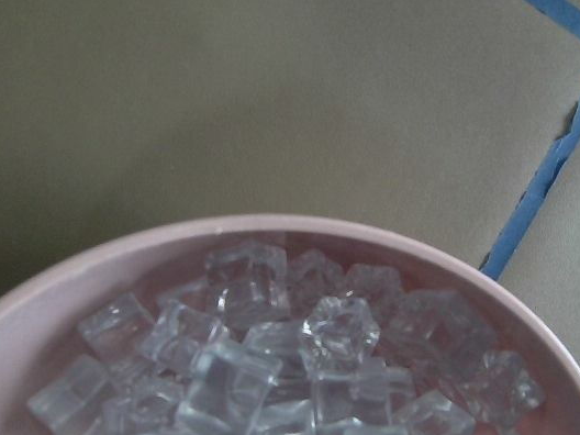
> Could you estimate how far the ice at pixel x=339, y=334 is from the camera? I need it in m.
0.161 metres
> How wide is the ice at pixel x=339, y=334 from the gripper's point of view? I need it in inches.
1.0 inches
